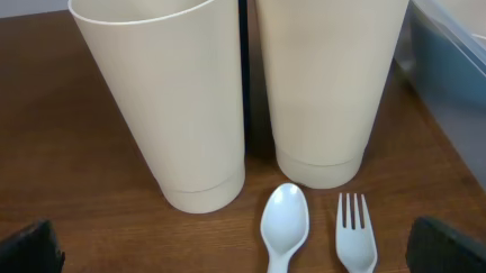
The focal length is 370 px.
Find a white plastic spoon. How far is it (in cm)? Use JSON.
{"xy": [285, 219], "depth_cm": 25.7}
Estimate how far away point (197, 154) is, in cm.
23.0
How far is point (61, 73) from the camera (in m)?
0.46
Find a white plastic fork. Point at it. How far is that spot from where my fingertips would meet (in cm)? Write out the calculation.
Where the fingertips would meet: at (234, 237), depth ≈ 9.5 cm
White plastic fork: at (354, 237), depth ≈ 24.4 cm
Forward = object depth − fingertip depth = 24.4 − 9.5 = 14.9 cm
Right of the fingertips ≈ 8.0 cm
Down from the fingertips ≈ 5.3 cm
Total distance = √(forward² + right² + down²) = √(14.9² + 8.0² + 5.3²) = 17.7 cm
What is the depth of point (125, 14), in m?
0.23
